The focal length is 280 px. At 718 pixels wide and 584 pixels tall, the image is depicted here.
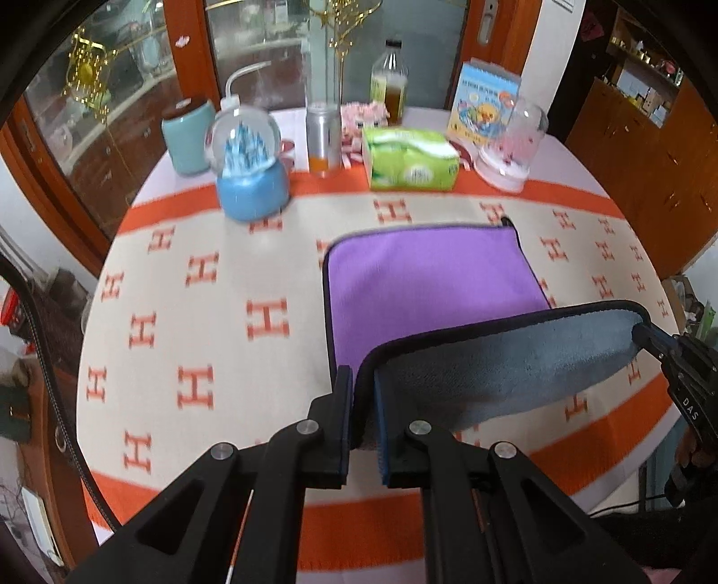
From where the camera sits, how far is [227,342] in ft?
0.898

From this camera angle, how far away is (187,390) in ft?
0.804

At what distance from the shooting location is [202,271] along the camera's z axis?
31.4 cm

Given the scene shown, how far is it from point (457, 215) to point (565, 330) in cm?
27.1

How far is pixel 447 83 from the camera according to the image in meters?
0.554

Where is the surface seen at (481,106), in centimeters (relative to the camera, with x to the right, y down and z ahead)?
(26.1, -41.3, 42.5)

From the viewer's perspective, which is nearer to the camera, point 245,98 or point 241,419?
point 241,419

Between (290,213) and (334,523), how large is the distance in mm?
376

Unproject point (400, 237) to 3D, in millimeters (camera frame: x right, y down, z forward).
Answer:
(55, -84, 339)

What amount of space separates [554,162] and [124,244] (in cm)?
97.9

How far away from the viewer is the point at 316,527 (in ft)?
0.631

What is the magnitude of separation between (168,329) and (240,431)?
0.153 m

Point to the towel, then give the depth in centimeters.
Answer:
(426, 274), 31.6 centimeters

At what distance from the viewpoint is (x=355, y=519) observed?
0.198 m

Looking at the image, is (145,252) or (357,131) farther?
(357,131)

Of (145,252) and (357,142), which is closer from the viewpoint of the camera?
(145,252)

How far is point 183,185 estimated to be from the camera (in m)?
0.398

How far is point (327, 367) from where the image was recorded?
0.268 meters
